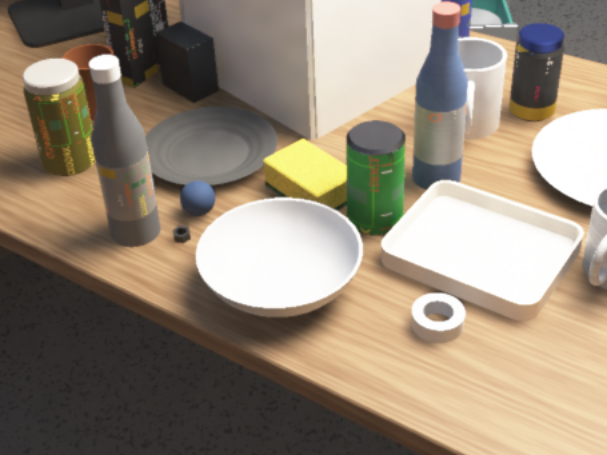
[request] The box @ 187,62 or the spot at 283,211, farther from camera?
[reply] box @ 187,62
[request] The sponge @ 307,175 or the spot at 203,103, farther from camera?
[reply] spot at 203,103
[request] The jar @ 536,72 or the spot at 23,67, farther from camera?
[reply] spot at 23,67
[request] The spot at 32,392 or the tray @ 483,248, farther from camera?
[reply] spot at 32,392
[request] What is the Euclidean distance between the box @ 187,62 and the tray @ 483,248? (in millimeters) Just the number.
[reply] 498
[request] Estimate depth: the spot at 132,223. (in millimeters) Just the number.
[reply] 1100
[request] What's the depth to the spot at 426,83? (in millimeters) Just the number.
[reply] 1099
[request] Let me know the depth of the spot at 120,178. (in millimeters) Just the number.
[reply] 1058
